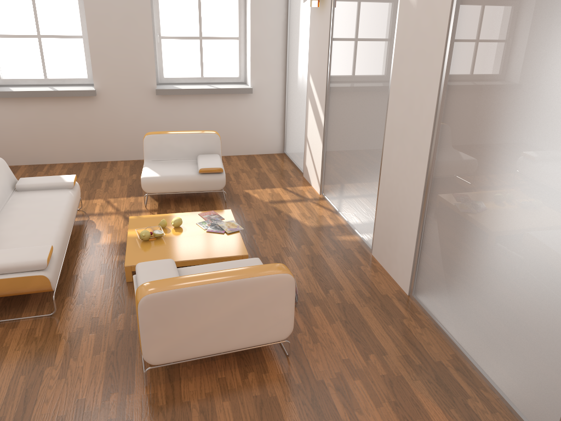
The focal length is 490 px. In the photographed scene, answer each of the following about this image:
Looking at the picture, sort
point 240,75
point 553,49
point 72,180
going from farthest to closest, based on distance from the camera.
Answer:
point 240,75, point 72,180, point 553,49

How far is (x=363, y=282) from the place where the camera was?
401 cm

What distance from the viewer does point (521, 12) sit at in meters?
2.47

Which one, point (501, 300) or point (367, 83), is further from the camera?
point (367, 83)

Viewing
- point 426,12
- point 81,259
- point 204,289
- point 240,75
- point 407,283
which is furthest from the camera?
point 240,75

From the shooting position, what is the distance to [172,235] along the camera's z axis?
4.39 metres

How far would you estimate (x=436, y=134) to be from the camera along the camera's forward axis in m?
3.30

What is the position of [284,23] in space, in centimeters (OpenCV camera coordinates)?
(6, -258, 673)

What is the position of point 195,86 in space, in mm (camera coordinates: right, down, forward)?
(-1200, -1740, 6841)

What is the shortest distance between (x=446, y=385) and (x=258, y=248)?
83.7 inches

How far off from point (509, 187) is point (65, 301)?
3.14m

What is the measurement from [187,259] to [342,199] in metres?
1.92

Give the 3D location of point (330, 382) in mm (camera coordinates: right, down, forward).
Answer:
(299, 1037, 2935)

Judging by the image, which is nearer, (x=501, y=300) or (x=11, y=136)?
(x=501, y=300)

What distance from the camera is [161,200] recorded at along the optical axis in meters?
5.55

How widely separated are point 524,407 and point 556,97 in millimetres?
1655

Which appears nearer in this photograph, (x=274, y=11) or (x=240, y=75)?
(x=274, y=11)

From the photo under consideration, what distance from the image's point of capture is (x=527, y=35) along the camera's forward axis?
2.45 m

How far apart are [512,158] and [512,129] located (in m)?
0.15

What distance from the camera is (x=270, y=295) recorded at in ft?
9.36

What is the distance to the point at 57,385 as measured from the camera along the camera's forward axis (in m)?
2.86

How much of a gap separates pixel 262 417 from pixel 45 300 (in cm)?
199

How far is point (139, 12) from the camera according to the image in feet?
20.5
